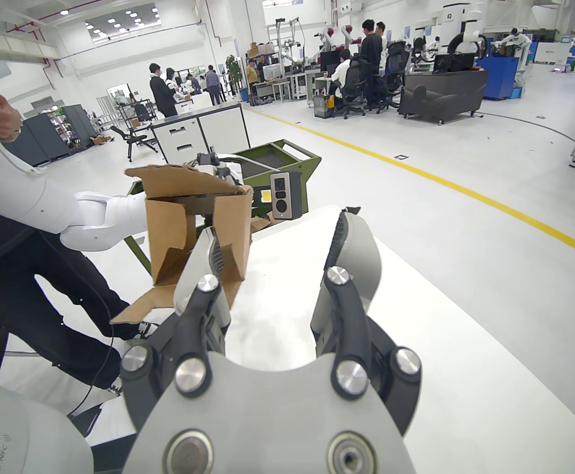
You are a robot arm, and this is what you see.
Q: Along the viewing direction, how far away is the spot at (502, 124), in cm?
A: 271.2 cm
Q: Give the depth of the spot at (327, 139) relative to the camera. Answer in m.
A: 3.178 m
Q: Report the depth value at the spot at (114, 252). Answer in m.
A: 1.838 m
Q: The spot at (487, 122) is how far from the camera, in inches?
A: 111.9 in
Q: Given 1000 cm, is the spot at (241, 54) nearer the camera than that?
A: yes
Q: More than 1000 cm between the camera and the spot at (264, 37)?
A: no
